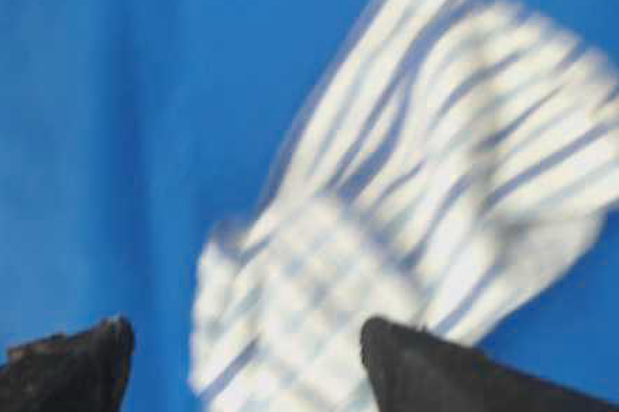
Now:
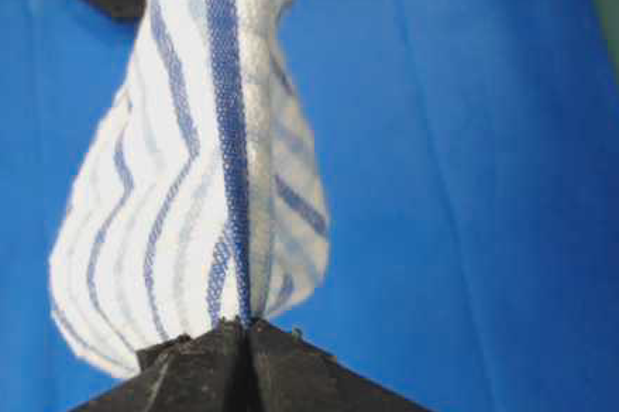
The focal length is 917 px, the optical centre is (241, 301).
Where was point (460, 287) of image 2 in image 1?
out of view
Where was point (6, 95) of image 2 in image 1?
out of view
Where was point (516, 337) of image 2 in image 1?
out of view
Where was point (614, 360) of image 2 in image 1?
out of view
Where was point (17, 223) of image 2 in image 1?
out of view
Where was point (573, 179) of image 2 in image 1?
out of view
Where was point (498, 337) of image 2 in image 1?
out of view
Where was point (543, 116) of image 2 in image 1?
out of view
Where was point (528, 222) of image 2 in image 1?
out of view
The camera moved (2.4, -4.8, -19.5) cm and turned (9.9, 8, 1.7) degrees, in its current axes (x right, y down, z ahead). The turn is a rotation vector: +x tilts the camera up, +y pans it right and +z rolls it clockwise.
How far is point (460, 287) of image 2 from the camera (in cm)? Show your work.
Match in image 1: out of view, so can't triangulate
Depth by eye ≈ 49.2 cm
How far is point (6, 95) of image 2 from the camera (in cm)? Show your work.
Match in image 1: out of view, so can't triangulate
Depth by eye ≈ 50.9 cm
